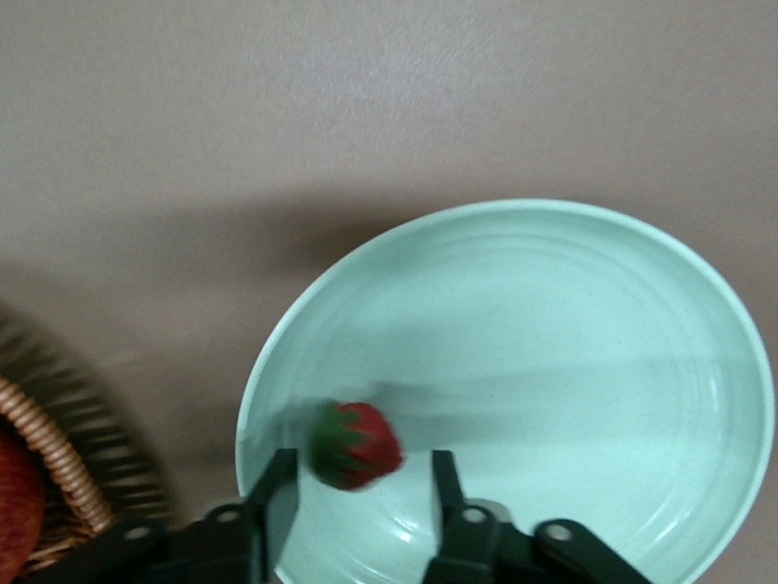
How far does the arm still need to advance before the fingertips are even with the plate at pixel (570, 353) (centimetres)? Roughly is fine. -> 2 cm
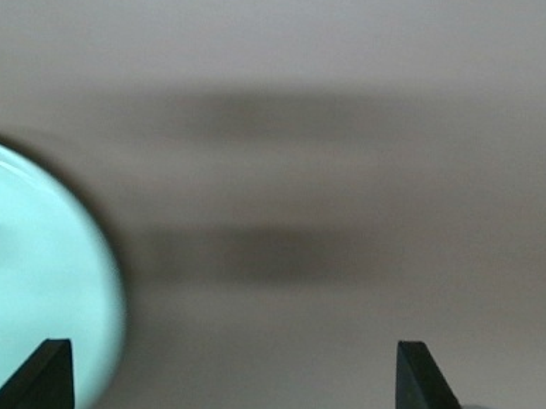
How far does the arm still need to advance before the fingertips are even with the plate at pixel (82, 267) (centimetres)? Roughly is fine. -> 14 cm
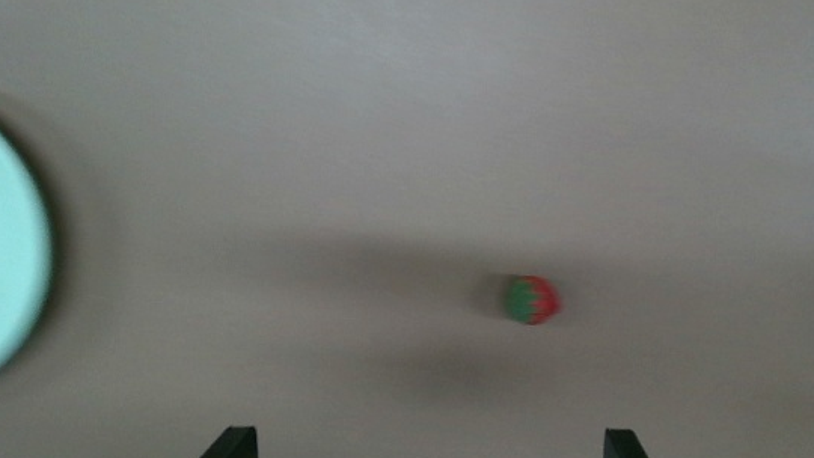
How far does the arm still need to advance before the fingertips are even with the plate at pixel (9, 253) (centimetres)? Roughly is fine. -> 18 cm
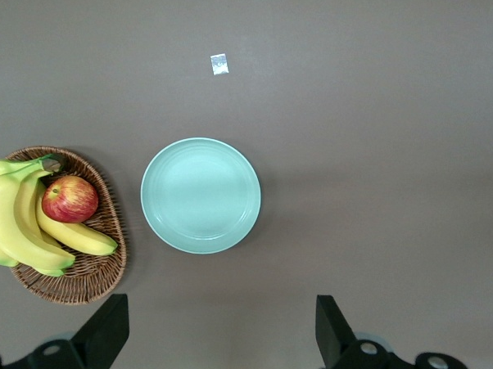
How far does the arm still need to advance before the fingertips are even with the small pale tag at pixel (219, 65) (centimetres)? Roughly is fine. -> 36 cm
